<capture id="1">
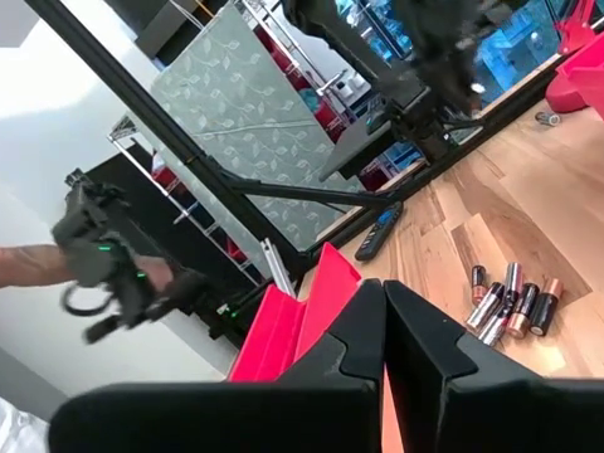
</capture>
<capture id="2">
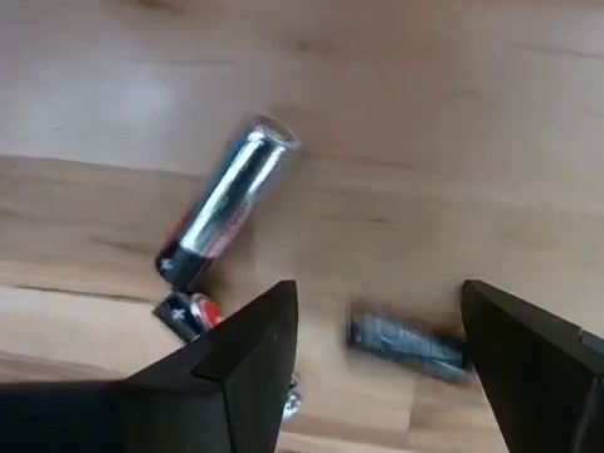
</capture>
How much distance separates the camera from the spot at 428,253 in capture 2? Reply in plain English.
About 10.9 cm.
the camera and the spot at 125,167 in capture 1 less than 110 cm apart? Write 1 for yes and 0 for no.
0
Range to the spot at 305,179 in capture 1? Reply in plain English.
About 232.4 cm.
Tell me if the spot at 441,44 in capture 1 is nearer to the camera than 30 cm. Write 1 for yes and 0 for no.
0
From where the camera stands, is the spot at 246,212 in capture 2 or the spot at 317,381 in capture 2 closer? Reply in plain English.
The spot at 246,212 in capture 2 sits closer.
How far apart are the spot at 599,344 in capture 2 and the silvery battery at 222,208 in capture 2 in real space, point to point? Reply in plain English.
Just about 8.6 cm.
